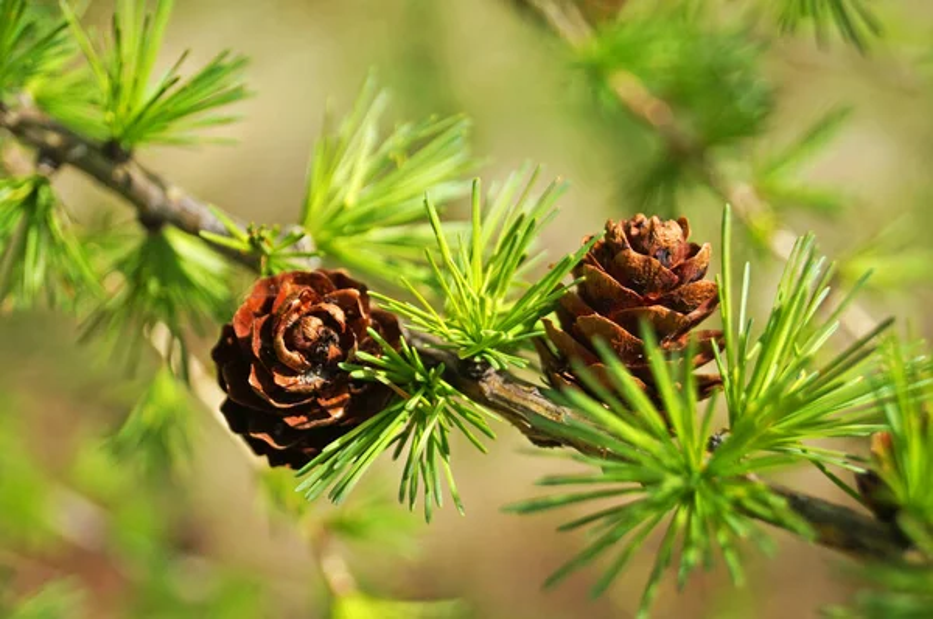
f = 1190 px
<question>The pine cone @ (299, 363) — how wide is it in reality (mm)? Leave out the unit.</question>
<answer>25</answer>
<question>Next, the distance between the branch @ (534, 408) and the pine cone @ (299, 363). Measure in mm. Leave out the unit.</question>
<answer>30</answer>
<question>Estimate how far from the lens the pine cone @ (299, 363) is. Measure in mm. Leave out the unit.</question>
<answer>146</answer>
